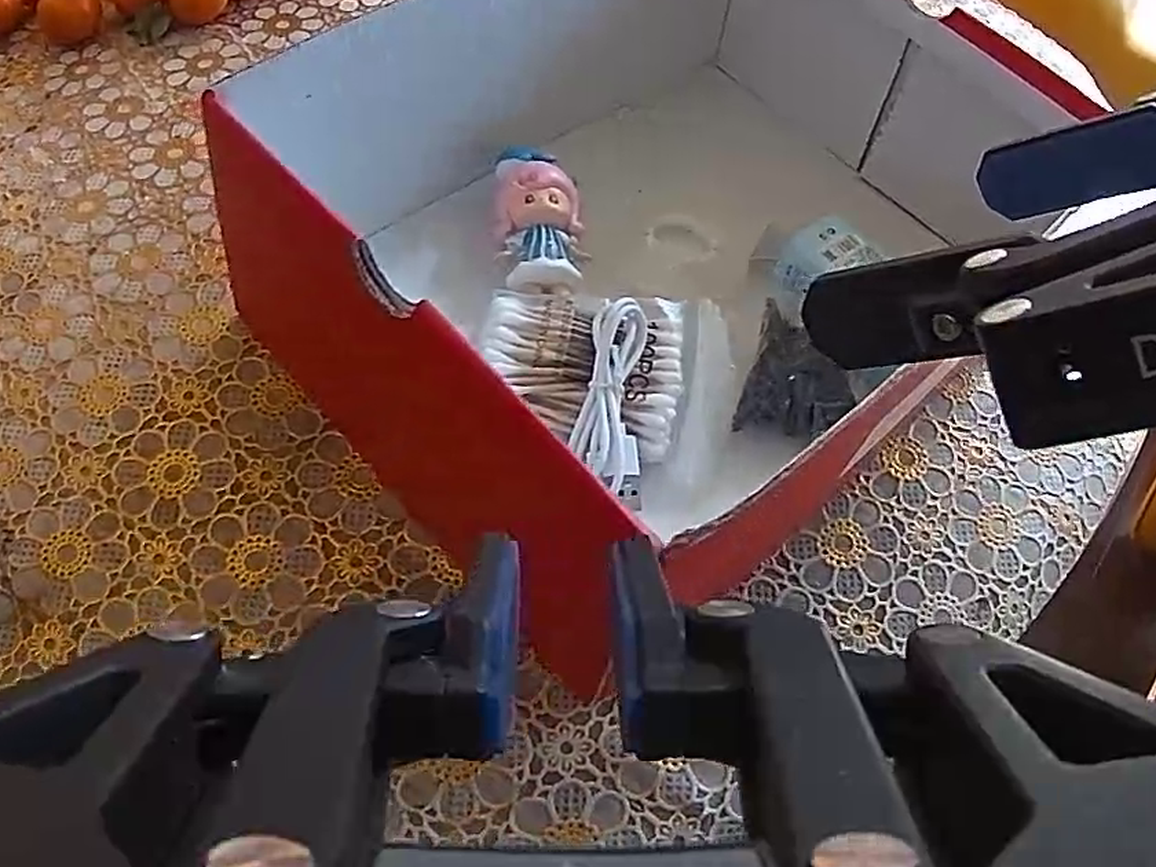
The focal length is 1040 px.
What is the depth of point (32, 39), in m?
0.490
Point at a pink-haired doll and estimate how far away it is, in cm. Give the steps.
Location: (538, 200)
Opposite edges: (496, 220), (578, 218)
Size in pixels = √((578 − 496)² + (220 − 218)²) = 82 px
Actual size ≈ 3.2 cm
Depth = focal length × actual size ÷ size in pixels = 1040 × 3.2 ÷ 82 = 40.6 cm
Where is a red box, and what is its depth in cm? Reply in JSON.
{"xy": [721, 63], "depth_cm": 51.5}
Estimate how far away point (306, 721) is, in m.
0.077
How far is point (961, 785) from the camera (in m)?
0.072
